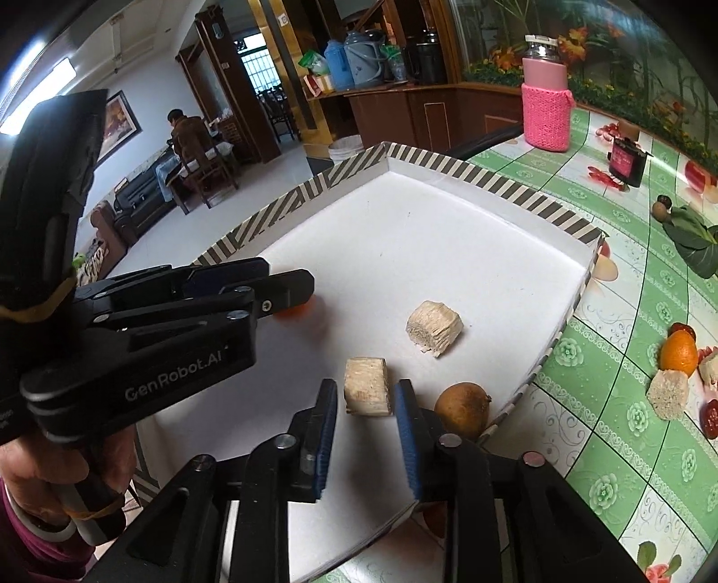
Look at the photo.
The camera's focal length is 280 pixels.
Query: Range to the surface at (340, 525), in cm? A rough figure will do. Just the number.
Result: 10
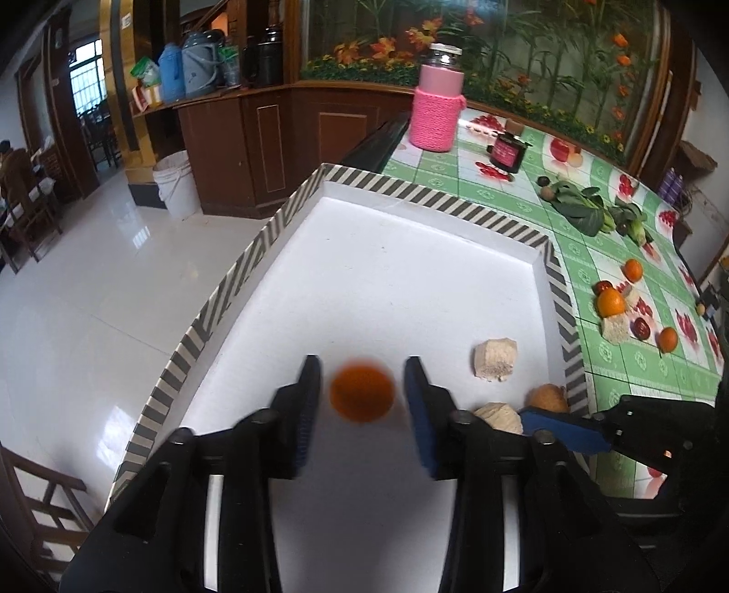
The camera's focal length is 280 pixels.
Query: Range to the surface at (343, 529), in cm? A rough figure will do. Just the number.
Result: 10
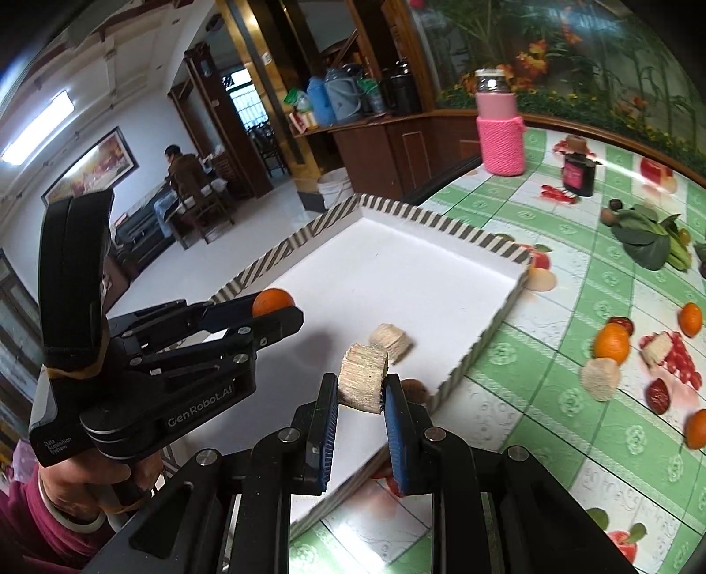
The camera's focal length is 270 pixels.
Query: Range to the surface at (469, 92), in cm? A rough figure will do. Just the number.
Result: 88
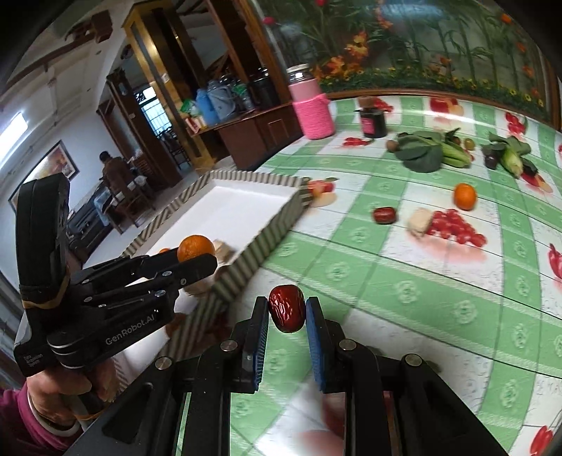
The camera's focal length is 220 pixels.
Query: Range to the surface at (180, 102), in cm? A rough figure will do. Just the number.
Result: 151
